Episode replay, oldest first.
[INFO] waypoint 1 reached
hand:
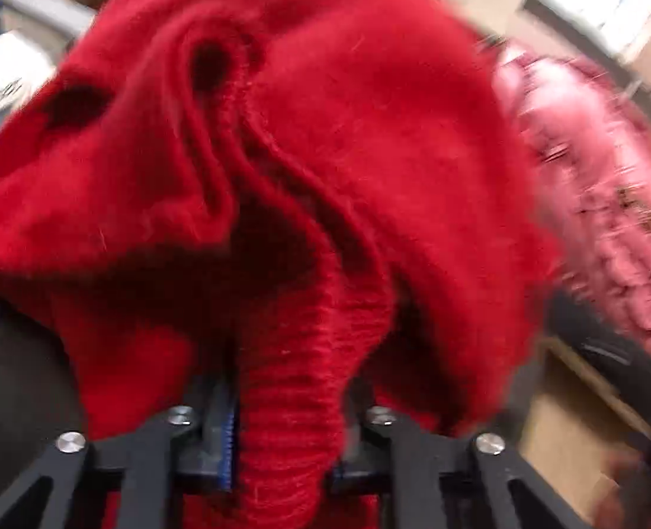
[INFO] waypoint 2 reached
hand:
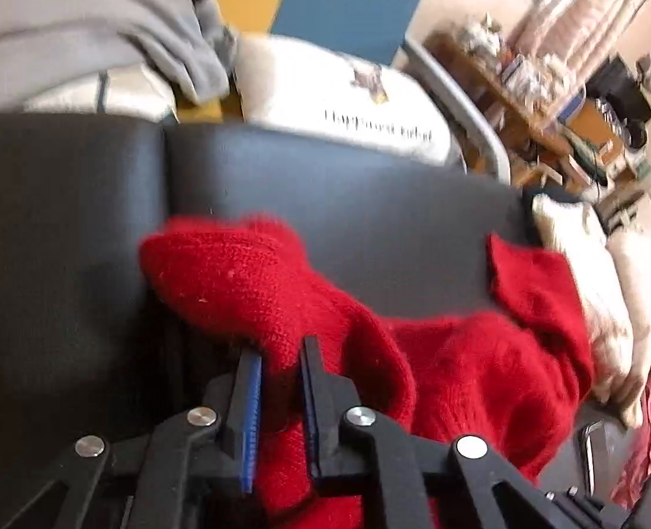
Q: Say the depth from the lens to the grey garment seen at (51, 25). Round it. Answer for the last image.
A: 31 cm
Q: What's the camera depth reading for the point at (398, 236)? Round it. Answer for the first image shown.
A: 9 cm
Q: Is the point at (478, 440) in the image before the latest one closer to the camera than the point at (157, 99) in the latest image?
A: yes
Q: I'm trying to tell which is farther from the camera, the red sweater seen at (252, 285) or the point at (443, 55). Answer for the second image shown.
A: the point at (443, 55)
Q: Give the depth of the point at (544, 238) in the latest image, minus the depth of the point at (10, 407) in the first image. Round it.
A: 28 cm
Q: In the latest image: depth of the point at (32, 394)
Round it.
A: 14 cm
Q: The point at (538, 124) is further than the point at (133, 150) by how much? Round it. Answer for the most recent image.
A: 78 cm
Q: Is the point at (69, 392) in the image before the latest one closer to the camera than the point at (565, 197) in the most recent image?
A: yes
